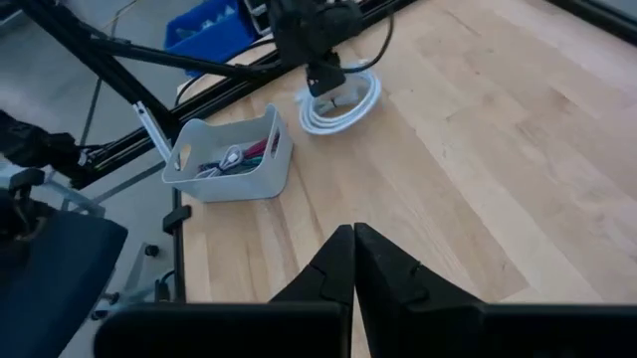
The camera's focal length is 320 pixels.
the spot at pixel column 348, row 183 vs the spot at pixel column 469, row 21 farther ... The spot at pixel column 469, row 21.
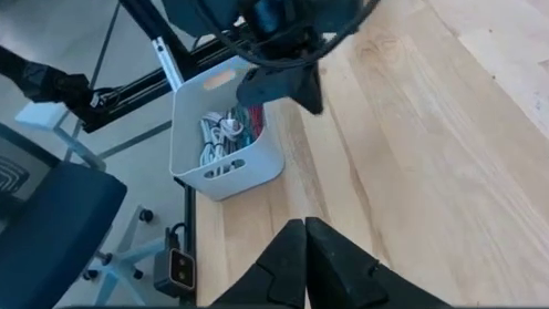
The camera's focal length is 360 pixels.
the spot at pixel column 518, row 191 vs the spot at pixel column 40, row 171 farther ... The spot at pixel column 40, row 171.
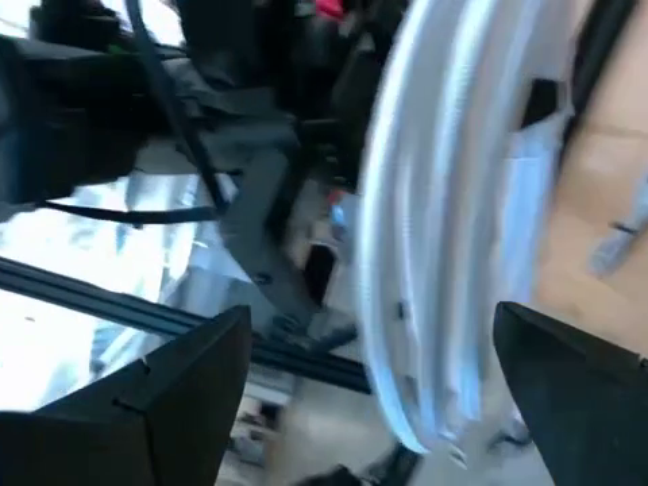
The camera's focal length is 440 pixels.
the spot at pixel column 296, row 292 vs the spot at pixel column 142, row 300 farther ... The spot at pixel column 142, row 300.
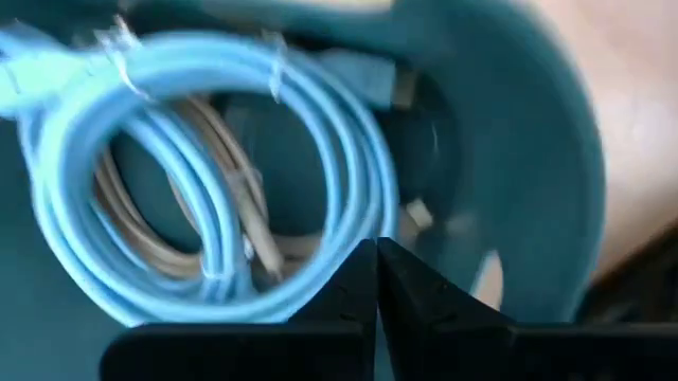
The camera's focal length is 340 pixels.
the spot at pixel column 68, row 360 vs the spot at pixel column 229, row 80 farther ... The spot at pixel column 68, row 360.
